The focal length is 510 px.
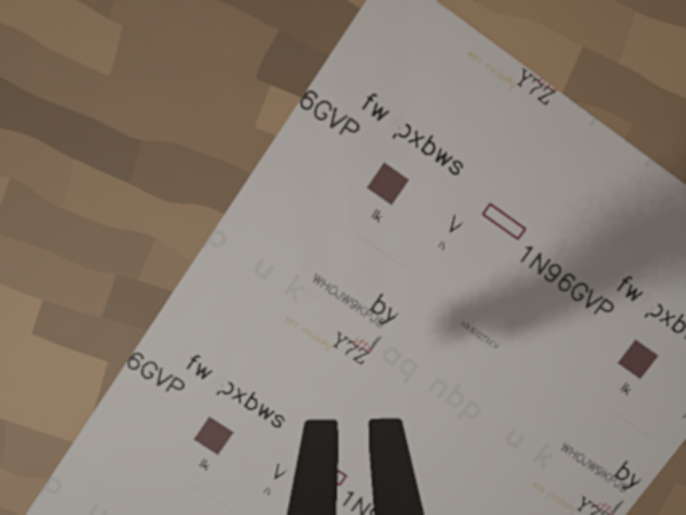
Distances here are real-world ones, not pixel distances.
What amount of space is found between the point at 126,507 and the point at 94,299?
8.9 cm

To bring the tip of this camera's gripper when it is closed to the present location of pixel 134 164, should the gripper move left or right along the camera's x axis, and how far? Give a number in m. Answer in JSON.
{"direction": "left", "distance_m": 0.085}

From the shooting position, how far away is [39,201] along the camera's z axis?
0.660ft

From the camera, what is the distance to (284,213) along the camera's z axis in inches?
7.96

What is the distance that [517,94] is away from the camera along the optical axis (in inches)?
7.79

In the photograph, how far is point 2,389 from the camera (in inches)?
8.24

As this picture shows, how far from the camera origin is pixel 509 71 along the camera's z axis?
0.646 feet

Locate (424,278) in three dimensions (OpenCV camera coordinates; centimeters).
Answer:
(3.3, 0.8, 20.5)

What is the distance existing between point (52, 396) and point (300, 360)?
0.103 metres

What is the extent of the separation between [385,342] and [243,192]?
0.083 m

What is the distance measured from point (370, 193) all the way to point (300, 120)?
0.039 m

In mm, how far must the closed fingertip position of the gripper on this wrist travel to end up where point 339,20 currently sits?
150

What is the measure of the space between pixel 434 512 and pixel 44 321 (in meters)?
0.180

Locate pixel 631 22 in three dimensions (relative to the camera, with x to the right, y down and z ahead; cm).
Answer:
(11.1, -9.0, 19.6)

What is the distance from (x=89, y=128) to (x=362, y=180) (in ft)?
0.355

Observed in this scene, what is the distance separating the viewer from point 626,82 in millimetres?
198

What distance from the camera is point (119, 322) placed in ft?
0.678

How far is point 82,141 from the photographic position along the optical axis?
0.199 m

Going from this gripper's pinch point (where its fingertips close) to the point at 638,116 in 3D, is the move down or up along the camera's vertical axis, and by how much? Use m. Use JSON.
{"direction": "up", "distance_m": 0.111}

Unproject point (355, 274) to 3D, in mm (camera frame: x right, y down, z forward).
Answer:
(5, 7, 205)

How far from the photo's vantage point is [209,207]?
7.95 inches

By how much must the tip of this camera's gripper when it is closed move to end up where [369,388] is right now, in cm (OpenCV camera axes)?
(0.7, -0.2, 4.9)
